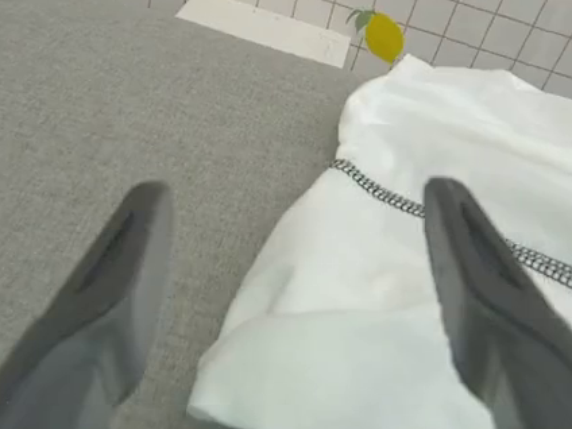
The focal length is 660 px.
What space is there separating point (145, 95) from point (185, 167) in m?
0.057

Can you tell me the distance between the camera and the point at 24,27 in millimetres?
334

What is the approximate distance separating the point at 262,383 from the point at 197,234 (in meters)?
0.075

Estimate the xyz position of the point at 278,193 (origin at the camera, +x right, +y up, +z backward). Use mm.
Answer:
(-3, 9, -270)

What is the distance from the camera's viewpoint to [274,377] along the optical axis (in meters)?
0.186

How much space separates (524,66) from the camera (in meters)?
0.858

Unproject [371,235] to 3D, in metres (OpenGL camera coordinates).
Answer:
(0.032, -0.007, -0.252)

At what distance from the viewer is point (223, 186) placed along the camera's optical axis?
0.875ft

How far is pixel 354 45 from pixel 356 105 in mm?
614

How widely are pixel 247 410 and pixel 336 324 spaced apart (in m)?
0.037

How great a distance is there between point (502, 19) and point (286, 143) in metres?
0.628

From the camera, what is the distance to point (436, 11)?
2.732ft

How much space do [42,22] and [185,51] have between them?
0.253 ft

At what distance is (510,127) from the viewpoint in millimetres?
309

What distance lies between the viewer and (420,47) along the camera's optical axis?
0.870 m

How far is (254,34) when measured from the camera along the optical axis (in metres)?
0.831

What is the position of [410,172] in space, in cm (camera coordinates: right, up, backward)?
(5.2, 1.9, -28.1)

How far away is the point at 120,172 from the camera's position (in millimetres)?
262
